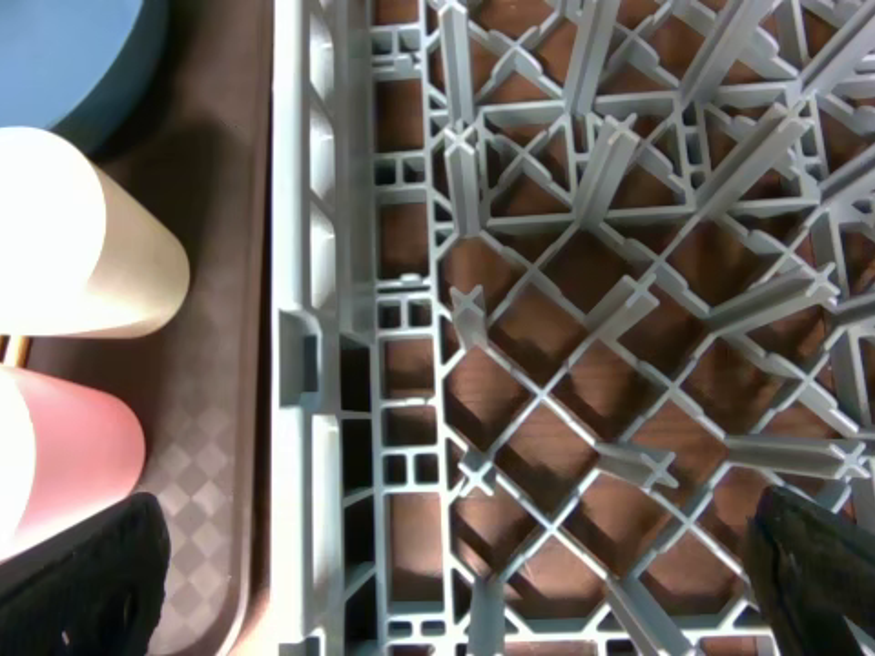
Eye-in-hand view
Query: Right or left: which way to slide the gripper toward the bowl at column 17, row 62? Use a full sentence.
Result: The lateral correction needed for the bowl at column 17, row 62 is to the left.
Query: Vertically, in the tool's frame, how far is it from the tool tip's line to the bowl at column 17, row 62? Roughly is fine. Use a full sentence.
Result: Viewed through the wrist-mounted camera, the bowl at column 17, row 62 is displaced vertically from the gripper's boresight by 69 mm up.
Query: How far does the bowl at column 17, row 62 lie from the point of view of this shot? Roughly is fine. Use a full sentence.
Result: The camera is separated from the bowl at column 17, row 62 by 311 mm.
